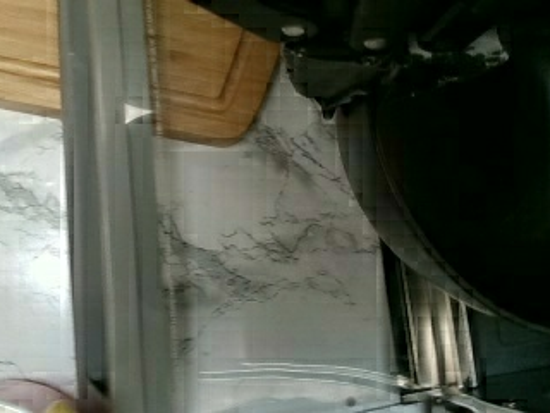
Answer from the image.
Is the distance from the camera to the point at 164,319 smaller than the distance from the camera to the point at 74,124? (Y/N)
Y.
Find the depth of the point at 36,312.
288 mm.
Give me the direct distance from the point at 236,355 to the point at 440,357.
115 mm.
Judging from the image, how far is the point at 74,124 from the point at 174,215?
76 mm.
